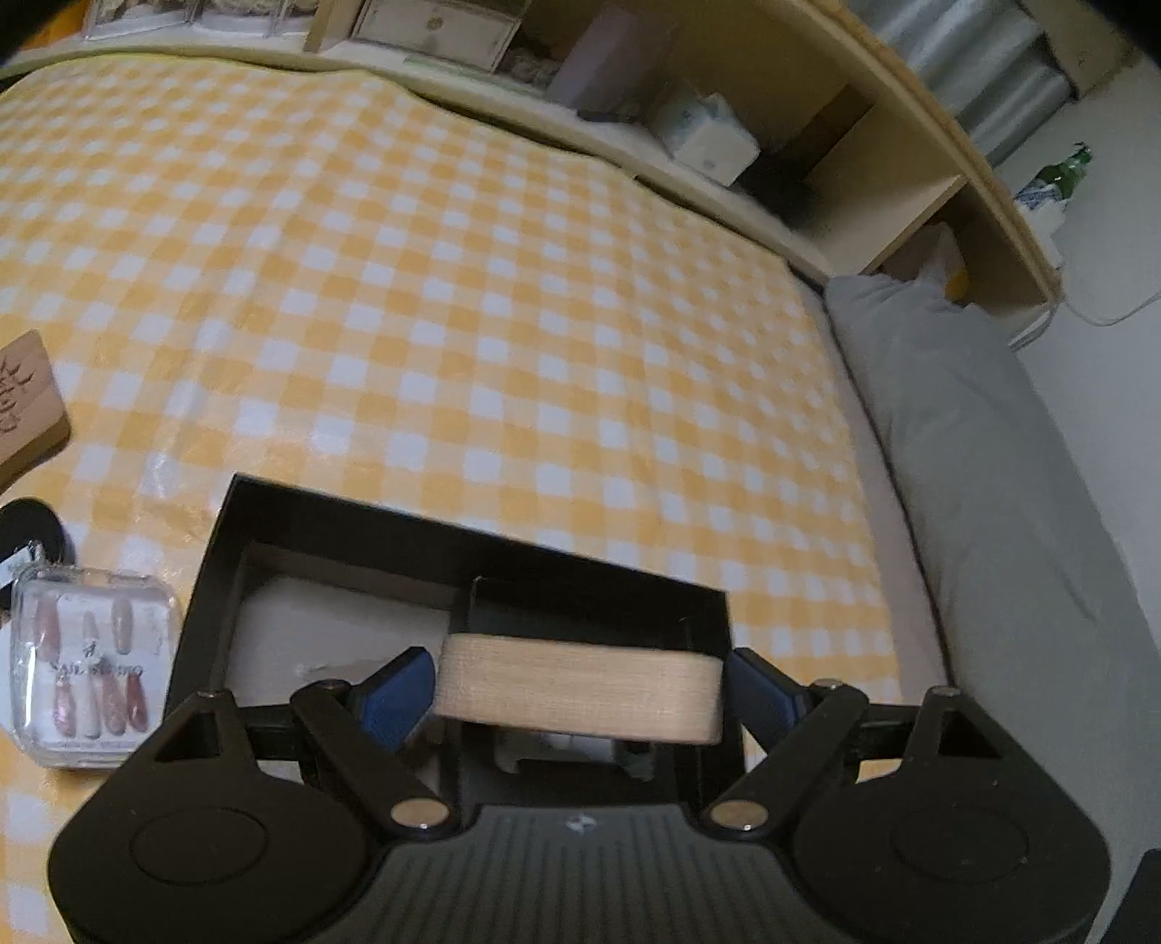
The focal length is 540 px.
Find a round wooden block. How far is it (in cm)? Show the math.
Pixel: (581, 694)
Edges: (576, 735), (584, 644)
Size in the image = √((584 − 576)² + (735 − 644)²) = 91 px
Actual size ≈ 2.4 cm
Distance = focal length × actual size / size in the image = 540 × 2.4 / 91 = 14.2 cm
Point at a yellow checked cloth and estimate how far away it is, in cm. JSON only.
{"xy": [509, 327], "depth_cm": 31.3}
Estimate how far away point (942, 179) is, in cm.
44.4
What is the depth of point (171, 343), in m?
0.202
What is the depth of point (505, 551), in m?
0.189
